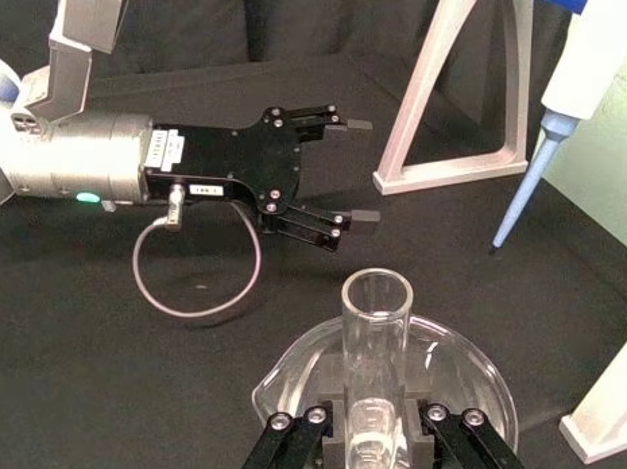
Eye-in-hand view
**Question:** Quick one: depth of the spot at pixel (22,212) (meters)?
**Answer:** Depth: 0.471 meters.

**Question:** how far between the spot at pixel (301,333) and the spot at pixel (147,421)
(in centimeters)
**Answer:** Roughly 11.3 centimeters.

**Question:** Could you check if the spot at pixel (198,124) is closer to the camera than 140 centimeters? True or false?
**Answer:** True.

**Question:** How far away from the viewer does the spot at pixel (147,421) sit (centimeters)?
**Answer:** 32.4 centimeters or so.

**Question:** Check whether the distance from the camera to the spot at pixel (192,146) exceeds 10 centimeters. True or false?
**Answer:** True.

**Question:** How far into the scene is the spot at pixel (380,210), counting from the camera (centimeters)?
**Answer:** Roughly 48.7 centimeters.

